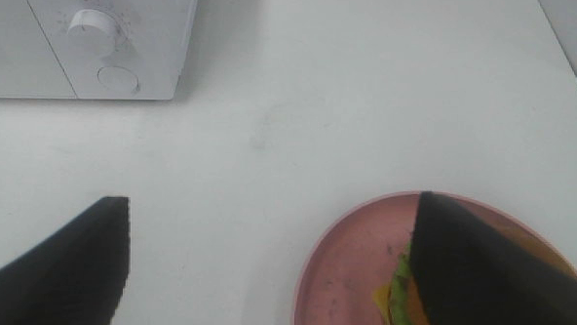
Prompt: From the camera's view, does the round pink plate at (344, 279) sit left or right of the gripper?
Response: Right.

Prompt: What lateral direction in this image must the burger at (400, 310) travel to become aligned with the gripper?
Response: Left.

Prompt: Quick check: if the gripper pushes 11cm straight ahead, do the fingertips go beyond the round pink plate at (344, 279)? True or false?
Response: False.

